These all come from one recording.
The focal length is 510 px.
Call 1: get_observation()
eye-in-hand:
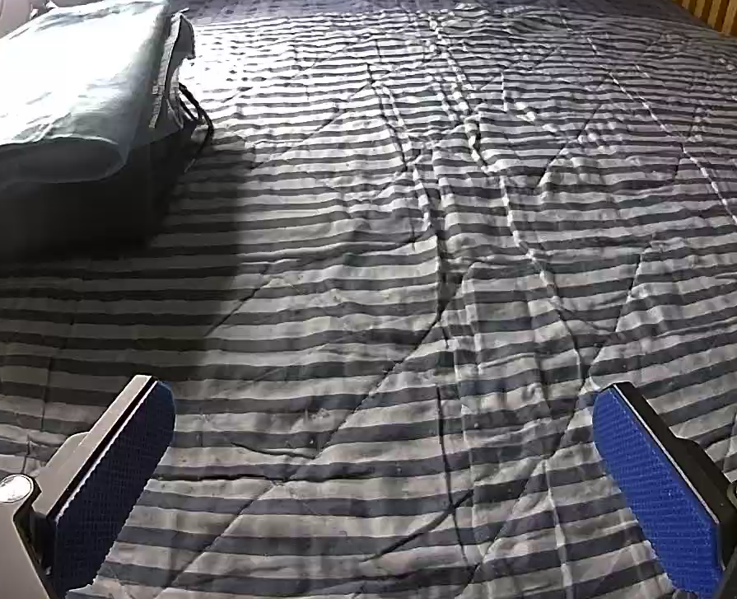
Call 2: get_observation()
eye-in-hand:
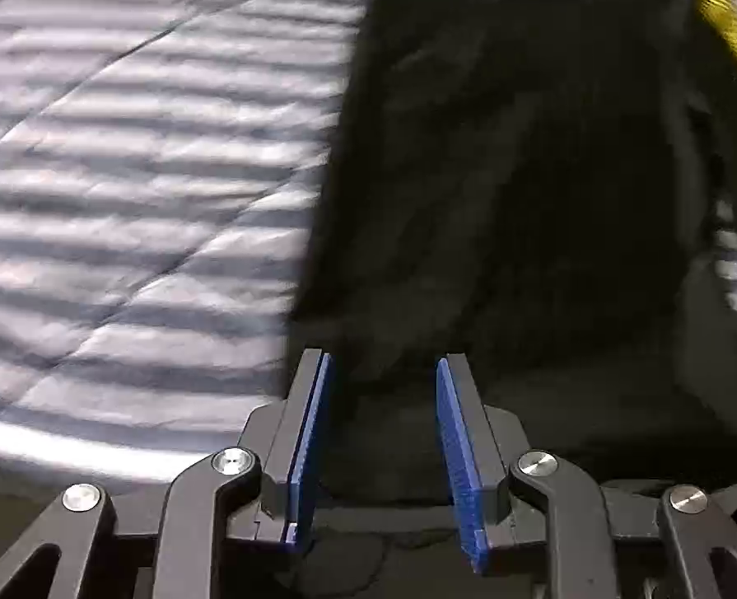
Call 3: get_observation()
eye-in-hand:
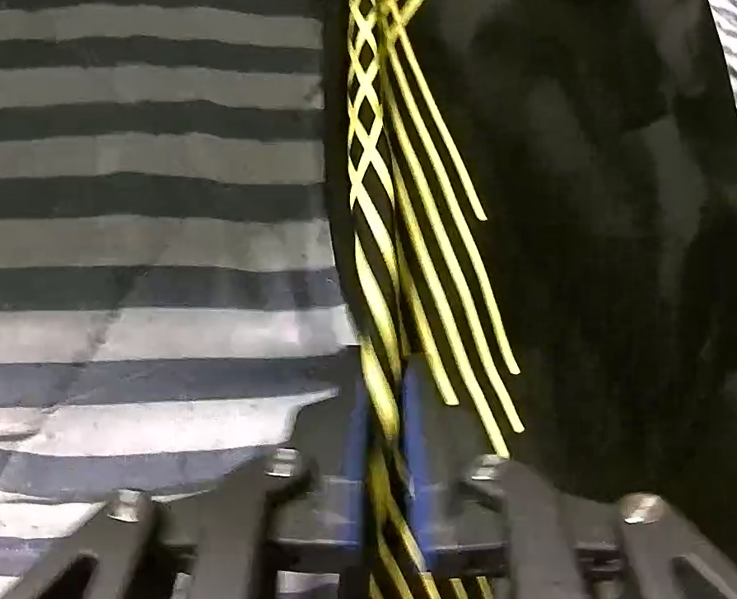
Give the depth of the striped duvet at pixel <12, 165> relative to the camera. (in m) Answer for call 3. about 0.101 m
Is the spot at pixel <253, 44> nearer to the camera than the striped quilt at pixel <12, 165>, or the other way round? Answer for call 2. the striped quilt at pixel <12, 165>
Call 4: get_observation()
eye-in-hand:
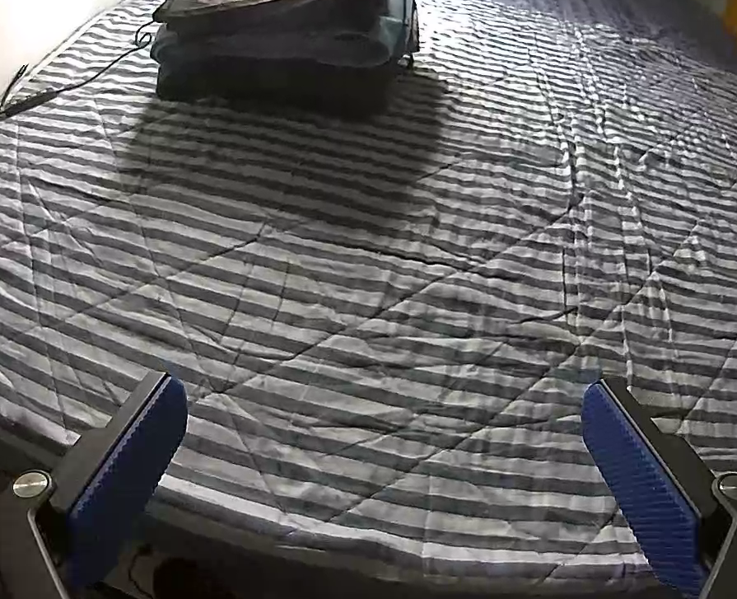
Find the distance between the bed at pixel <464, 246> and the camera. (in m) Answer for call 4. about 0.434 m
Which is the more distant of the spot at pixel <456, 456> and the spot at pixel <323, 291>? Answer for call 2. the spot at pixel <323, 291>
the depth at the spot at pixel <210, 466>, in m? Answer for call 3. about 0.111 m
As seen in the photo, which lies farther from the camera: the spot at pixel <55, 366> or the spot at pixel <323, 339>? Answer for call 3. the spot at pixel <323, 339>
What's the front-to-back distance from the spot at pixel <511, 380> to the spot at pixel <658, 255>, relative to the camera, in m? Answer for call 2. about 0.042 m
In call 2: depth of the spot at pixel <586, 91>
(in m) about 0.275 m
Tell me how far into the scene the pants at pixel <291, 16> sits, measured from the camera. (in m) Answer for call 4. about 0.461 m
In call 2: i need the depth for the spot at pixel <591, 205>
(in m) about 0.246 m
